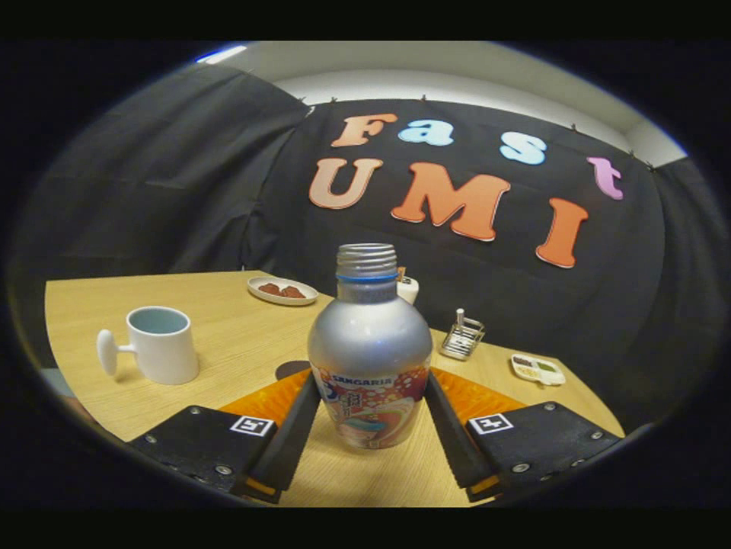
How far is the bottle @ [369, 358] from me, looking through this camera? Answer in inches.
That's 4.0 inches.
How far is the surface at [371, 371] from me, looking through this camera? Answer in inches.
That's 4.0 inches.
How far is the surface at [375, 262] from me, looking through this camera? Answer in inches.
That's 4.2 inches.
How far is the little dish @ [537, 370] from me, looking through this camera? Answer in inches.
That's 19.9 inches.
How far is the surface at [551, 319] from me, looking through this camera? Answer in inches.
That's 28.8 inches.
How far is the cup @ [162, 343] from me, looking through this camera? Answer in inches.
That's 7.5 inches.
